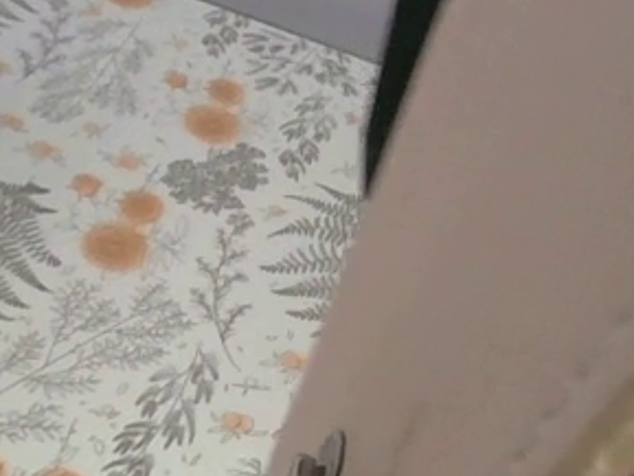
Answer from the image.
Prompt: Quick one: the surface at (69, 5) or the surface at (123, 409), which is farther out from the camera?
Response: surface at (69, 5)

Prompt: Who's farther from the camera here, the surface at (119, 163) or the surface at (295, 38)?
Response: surface at (295, 38)

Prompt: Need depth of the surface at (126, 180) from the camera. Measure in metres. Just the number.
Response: 0.624

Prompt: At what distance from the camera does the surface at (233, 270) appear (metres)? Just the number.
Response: 0.592

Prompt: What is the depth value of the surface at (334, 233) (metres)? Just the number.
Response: 0.639

